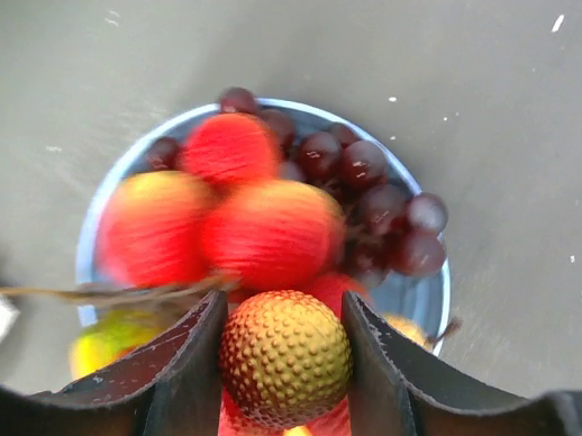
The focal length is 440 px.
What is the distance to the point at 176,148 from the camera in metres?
0.218

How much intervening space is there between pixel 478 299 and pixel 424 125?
10.1cm

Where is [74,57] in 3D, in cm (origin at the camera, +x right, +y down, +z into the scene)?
(-13.0, -9.6, 27.0)

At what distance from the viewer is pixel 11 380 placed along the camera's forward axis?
292 mm

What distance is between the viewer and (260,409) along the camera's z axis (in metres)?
0.110

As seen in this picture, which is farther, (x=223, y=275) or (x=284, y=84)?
(x=284, y=84)

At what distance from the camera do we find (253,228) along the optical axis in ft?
0.417

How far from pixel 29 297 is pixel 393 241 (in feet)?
0.780

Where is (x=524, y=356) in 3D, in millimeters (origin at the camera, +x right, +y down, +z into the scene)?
(131, 78, 240)

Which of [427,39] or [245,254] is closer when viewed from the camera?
[245,254]

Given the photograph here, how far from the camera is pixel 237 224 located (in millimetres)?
128

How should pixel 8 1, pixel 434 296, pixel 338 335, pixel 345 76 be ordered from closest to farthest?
1. pixel 338 335
2. pixel 434 296
3. pixel 345 76
4. pixel 8 1

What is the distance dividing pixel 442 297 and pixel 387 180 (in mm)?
67

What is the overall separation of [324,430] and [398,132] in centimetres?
16.1

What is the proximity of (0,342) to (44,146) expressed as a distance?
0.135 meters

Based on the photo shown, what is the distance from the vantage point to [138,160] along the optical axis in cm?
23.5

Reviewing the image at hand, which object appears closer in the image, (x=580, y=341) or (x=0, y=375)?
(x=580, y=341)

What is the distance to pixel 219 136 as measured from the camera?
0.162 metres

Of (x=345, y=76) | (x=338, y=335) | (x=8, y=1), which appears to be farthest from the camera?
(x=8, y=1)

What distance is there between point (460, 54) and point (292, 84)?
0.298 ft

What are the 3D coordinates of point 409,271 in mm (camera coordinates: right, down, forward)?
(51, 23, 189)

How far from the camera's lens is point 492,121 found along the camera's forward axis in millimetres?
236

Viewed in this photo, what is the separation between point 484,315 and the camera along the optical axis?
242 millimetres
